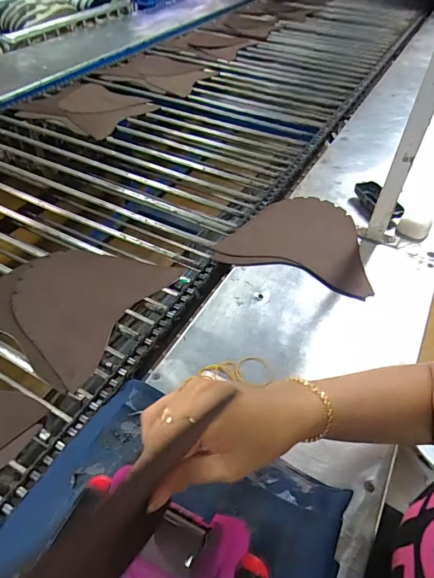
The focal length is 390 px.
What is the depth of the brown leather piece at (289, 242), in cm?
71.3
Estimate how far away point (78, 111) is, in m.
1.101
